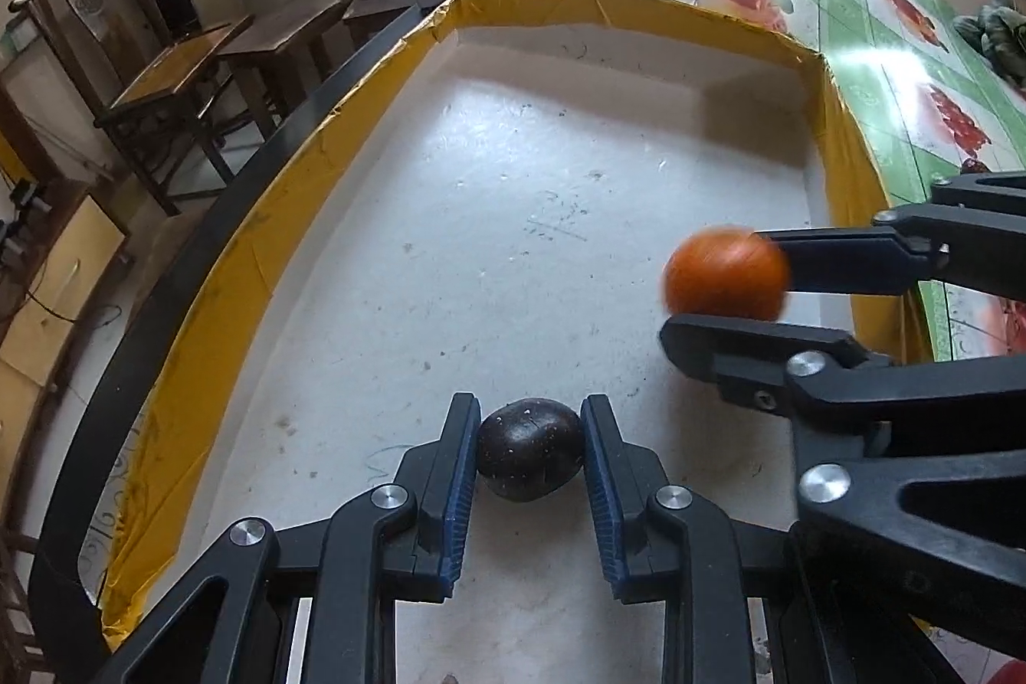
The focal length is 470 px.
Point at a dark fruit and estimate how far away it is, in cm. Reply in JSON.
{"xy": [529, 450], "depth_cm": 10.4}
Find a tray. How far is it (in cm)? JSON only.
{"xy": [249, 258], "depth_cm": 12.1}
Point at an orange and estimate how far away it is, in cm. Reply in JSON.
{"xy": [725, 273], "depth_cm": 11.0}
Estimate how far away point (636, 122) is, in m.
0.194
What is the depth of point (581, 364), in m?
0.139
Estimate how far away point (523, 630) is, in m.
0.101
